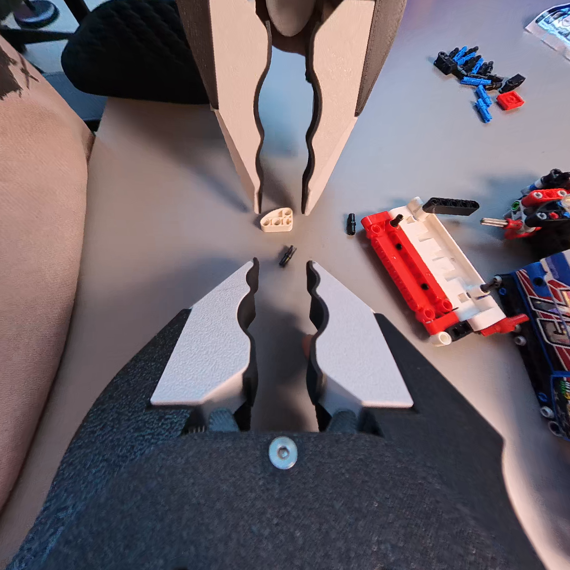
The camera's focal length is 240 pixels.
Q: Next: depth of the spot at pixel (104, 44) minus depth of the spot at pixel (205, 213). (Unit: mm)
A: 35 mm
Q: Tell me how far into the scene the spot at pixel (285, 96) sits, measured from the camera. (Unit: mm)
A: 225 mm
Q: Is the spot at pixel (522, 147) further away from the camera than the spot at pixel (544, 505)? Reply YES or NO.
A: YES
Q: From the camera, how far is the spot at pixel (286, 478) in mm?
A: 46 mm
Q: Distance from the spot at pixel (285, 96) to the spot at pixel (286, 478) in mm?
A: 280 mm
Q: please estimate depth for the spot at pixel (439, 8)
(Unit: mm)
A: 265 mm
Q: Calculate the distance from the spot at pixel (439, 8) to the spot at pixel (205, 213). (Unit: mm)
A: 351 mm
